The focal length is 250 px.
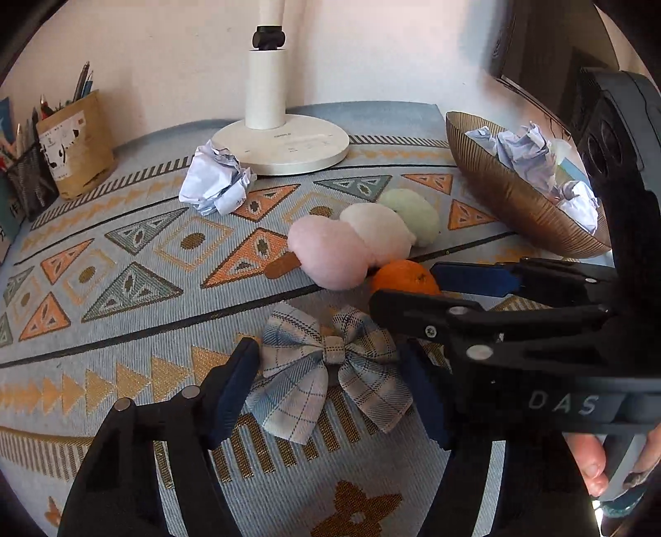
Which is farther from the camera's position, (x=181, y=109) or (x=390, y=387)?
(x=181, y=109)

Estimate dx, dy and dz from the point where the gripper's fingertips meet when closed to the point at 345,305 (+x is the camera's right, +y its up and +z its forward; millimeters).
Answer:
(11, 18, 16)

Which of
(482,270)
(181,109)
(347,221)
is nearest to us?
(482,270)

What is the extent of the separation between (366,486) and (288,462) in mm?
38

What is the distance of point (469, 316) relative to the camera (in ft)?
0.245

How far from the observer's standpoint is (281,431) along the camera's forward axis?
93 millimetres

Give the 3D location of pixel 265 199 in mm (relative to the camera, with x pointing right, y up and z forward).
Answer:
(-52, 63, 198)

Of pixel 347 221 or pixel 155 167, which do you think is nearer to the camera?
pixel 347 221

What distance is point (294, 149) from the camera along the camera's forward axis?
22.7cm

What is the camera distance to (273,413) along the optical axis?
0.095m

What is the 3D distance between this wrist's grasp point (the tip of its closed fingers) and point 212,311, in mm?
67

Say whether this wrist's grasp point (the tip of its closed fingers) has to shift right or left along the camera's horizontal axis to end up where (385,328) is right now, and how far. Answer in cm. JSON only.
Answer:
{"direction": "right", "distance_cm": 2.9}

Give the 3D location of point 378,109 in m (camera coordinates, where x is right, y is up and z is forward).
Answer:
(0.084, 0.277, 0.351)

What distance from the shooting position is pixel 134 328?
117 millimetres

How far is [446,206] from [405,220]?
9.8 centimetres

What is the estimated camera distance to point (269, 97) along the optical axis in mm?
227

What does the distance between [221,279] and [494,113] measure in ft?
2.204

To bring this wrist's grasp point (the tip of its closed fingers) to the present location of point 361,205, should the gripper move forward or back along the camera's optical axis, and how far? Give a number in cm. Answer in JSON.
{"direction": "forward", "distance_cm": 3.0}

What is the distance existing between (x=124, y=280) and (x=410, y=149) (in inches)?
13.90

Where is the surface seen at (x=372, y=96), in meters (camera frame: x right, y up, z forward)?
(0.073, 0.296, 0.339)

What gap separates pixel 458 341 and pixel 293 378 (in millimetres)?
70

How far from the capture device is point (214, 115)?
0.278 metres

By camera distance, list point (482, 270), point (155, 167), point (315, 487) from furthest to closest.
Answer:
point (155, 167)
point (482, 270)
point (315, 487)

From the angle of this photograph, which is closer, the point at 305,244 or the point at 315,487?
the point at 315,487

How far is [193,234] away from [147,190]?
101 millimetres

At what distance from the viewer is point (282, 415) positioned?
3.74 inches

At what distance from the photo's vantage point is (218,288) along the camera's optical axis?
0.468ft
